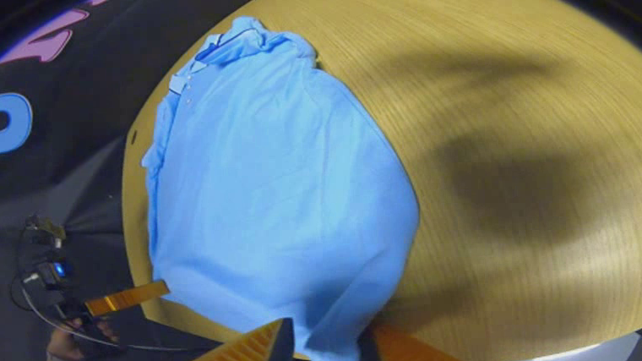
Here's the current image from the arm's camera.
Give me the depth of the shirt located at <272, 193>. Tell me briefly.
Depth: 19.2 cm.
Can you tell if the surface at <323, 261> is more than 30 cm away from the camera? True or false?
false
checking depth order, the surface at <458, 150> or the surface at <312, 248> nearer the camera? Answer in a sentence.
The surface at <458, 150> is nearer the lens.
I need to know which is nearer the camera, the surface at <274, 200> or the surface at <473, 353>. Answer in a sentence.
The surface at <473, 353> is closer to the camera.
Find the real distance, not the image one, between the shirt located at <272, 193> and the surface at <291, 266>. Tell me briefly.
Estimated: 6.4 cm.
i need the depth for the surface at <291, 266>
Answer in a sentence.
The surface at <291, 266> sits about 16.8 cm away.
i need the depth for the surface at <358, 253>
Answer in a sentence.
The depth is 14.3 cm.
